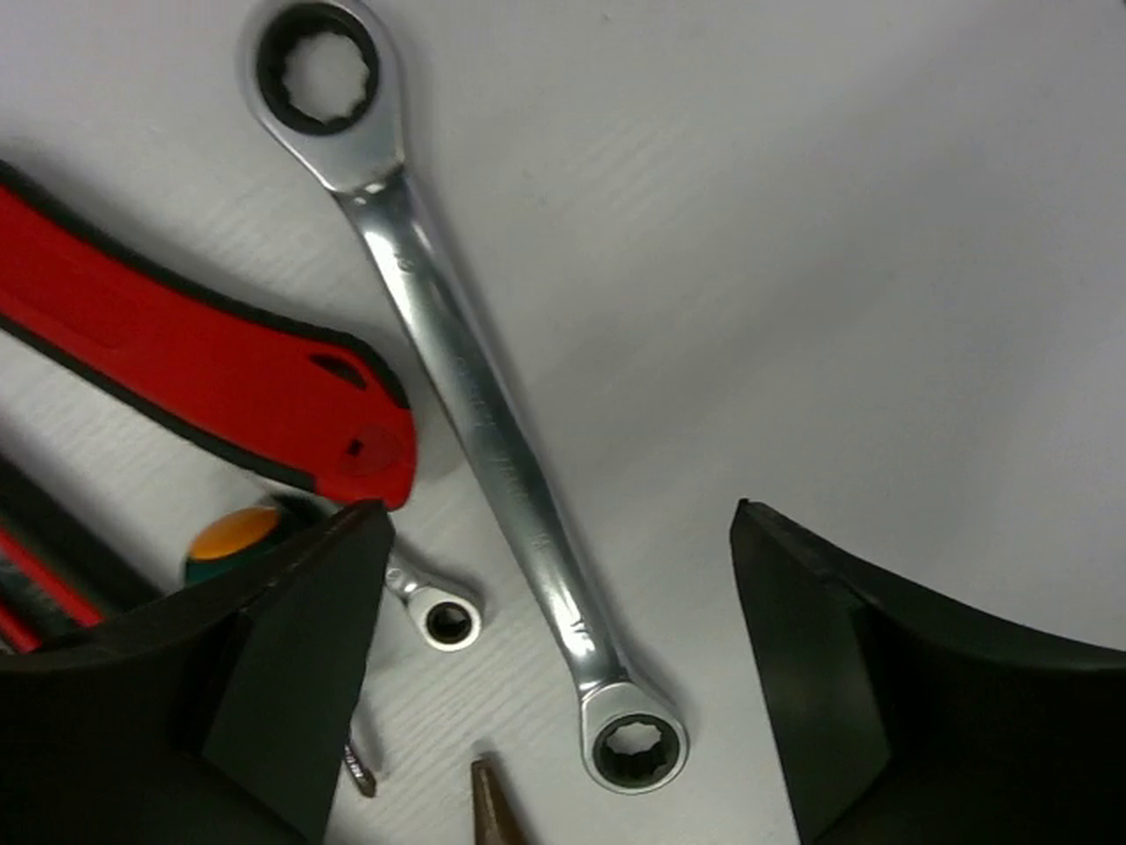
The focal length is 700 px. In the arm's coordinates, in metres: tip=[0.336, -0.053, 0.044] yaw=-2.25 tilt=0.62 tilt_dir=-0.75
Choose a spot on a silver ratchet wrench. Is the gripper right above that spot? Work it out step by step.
Silver ratchet wrench: at (354, 150)
Going straight down, the gripper lands at: (552, 462)
Offset right in the picture ~ -0.046 m
Offset up in the picture ~ 0.079 m
Picture right, in the arm's axes = (cos(yaw), sin(yaw)) = (cos(-2.25), sin(-2.25)) = (-0.628, -0.778)
Picture up, in the arm's axes = (-sin(yaw), cos(yaw)) = (0.778, -0.628)
Move = offset right * picture right + offset up * picture up = -0.046 * (-0.628, -0.778) + 0.079 * (0.778, -0.628) = (0.090, -0.014) m
New position = tip + move = (0.336, -0.053) + (0.090, -0.014) = (0.426, -0.067) m
Distance to move = sqrt(0.090**2 + (-0.014)**2) = 0.091 m
Lined up (within 0.02 m)? 0.091 >= 0.02, so no
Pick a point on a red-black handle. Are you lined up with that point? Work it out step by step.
Red-black handle: at (287, 396)
Going straight down, the gripper lands at: (552, 462)
Offset right in the picture ~ -0.063 m
Offset up in the picture ~ 0.022 m
Picture right, in the arm's axes = (cos(yaw), sin(yaw)) = (cos(-2.25), sin(-2.25)) = (-0.628, -0.778)
Picture up, in the arm's axes = (-sin(yaw), cos(yaw)) = (0.778, -0.628)
Move = offset right * picture right + offset up * picture up = -0.063 * (-0.628, -0.778) + 0.022 * (0.778, -0.628) = (0.057, 0.035) m
New position = tip + move = (0.336, -0.053) + (0.057, 0.035) = (0.393, -0.018) m
Distance to move = sqrt(0.057**2 + 0.035**2) = 0.067 m
Lined up (within 0.02 m)? 0.067 >= 0.02, so no
